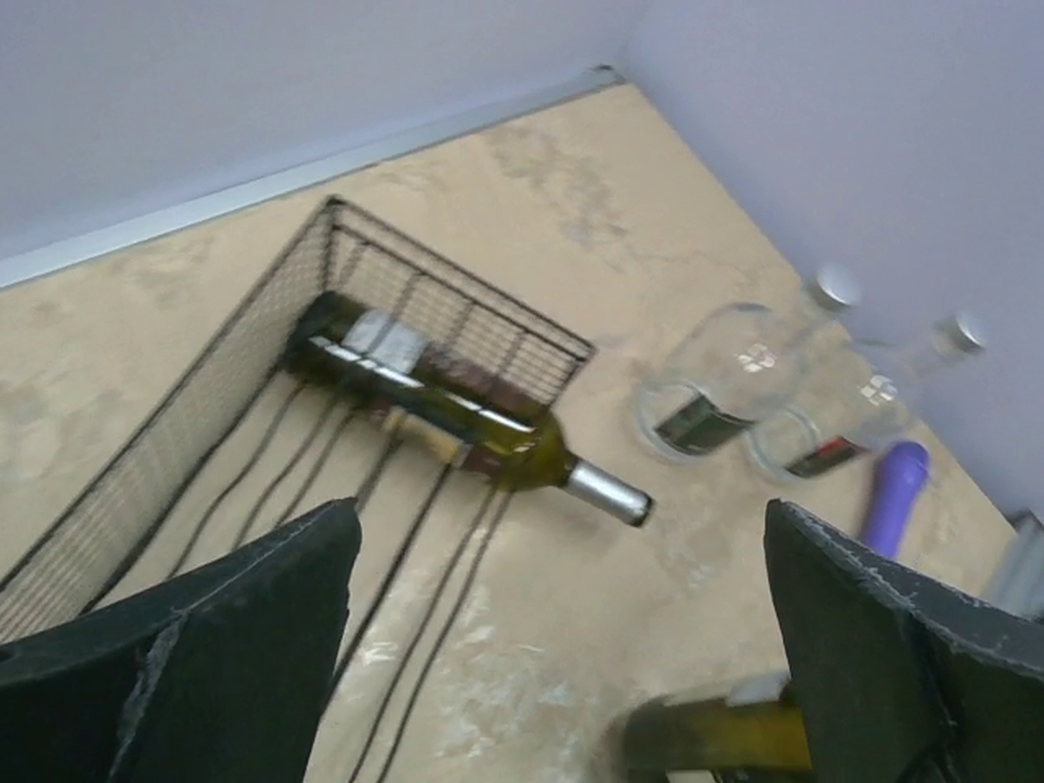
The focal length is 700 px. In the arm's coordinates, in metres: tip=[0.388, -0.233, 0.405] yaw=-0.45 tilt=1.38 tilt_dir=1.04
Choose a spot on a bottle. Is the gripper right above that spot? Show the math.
Bottle: pixel (436, 400)
Spot straight below the gripper: (360, 704)
Error right in the picture ≈ 0.012 m
Error up in the picture ≈ 0.189 m
Picture right, in the arm's axes = (cos(yaw), sin(yaw)) = (cos(-0.45), sin(-0.45)) = (0.900, -0.435)
Picture up, in the arm's axes = (-sin(yaw), cos(yaw)) = (0.435, 0.900)
Move = error right × picture right + error up × picture up = 0.012 × (0.900, -0.435) + 0.189 × (0.435, 0.900) = (0.093, 0.165) m
Goal = tip + move = (0.388, -0.233) + (0.093, 0.165) = (0.481, -0.068) m
Distance to move = √(0.093² + 0.165²) = 0.189 m
Lined up (within 0.02 m)? 0.189 ≥ 0.02, so no
